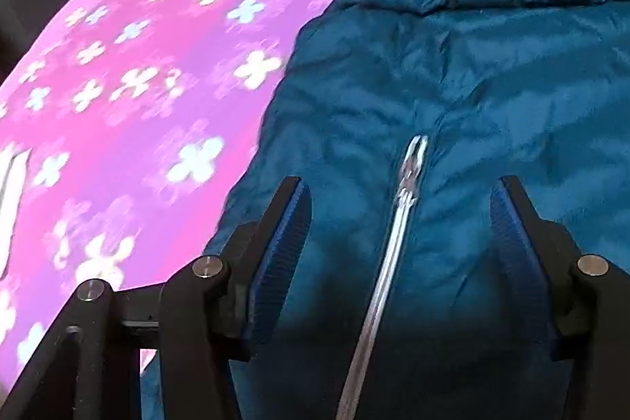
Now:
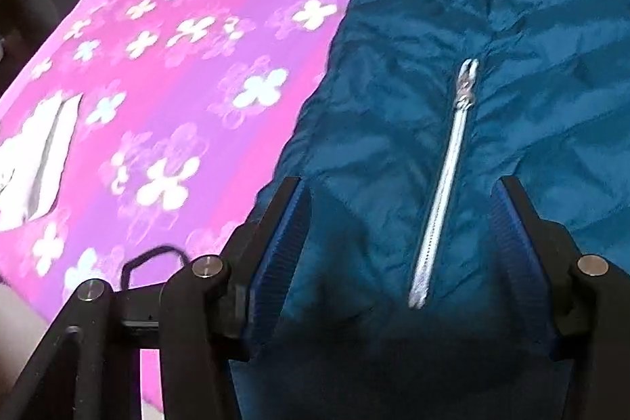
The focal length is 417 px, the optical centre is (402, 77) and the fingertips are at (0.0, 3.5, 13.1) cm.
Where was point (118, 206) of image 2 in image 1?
[60, 282]
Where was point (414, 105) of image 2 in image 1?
[349, 199]
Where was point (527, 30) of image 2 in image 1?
[488, 98]
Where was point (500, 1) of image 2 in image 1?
[458, 59]
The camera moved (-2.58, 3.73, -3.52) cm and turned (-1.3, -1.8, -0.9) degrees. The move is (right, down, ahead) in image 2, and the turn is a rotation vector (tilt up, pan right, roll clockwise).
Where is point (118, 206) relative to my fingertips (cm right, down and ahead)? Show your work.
Match in image 1: (60, 282)
Lens distortion: too large to triangulate
Depth by eye ≈ 21.4 cm
Right of the camera ≈ -18.4 cm
Down from the camera ≈ 8.3 cm
From the fingertips = (right, down, depth) - fingertips = (-18.4, 8.3, 21.4) - (0.0, 3.5, 13.1) = (-18.4, 4.8, 8.3) cm
If I closed now, would that point be between the fingertips? no
